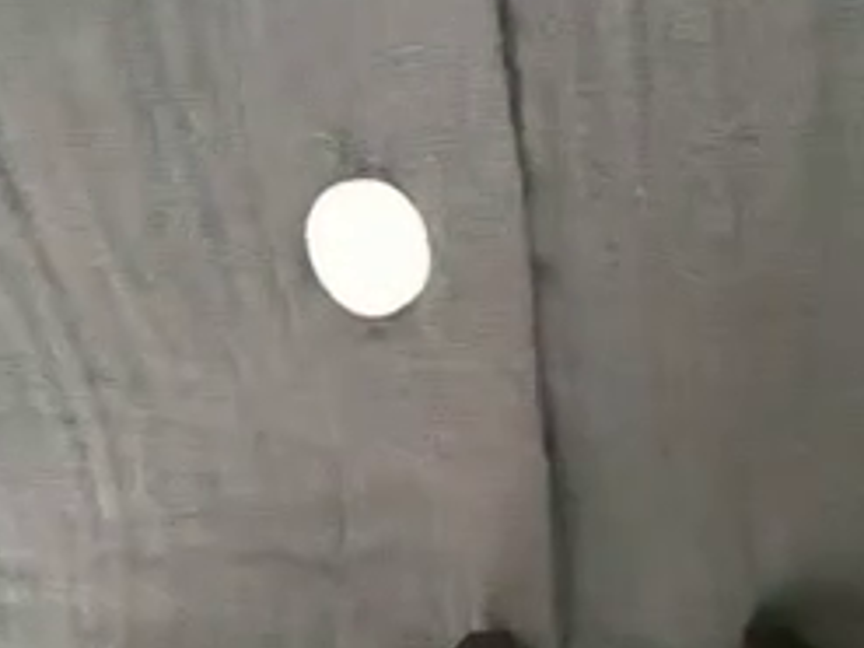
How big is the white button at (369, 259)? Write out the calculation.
Physical size: about 1.3 cm
Endpoints: (369, 180), (369, 316)
Size in pixels = 316 - 180 = 136 px
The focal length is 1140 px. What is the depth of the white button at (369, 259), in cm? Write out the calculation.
Depth = focal length * physical size / size in pixels = 1140 * 1.3 / 136 = 10.9 cm
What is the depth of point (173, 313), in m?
0.125
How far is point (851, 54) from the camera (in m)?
0.089
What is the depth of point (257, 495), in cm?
12.9
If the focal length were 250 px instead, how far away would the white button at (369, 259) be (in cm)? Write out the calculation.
Depth = focal length * physical size / size in pixels = 250 * 1.3 / 136 = 2.4 cm
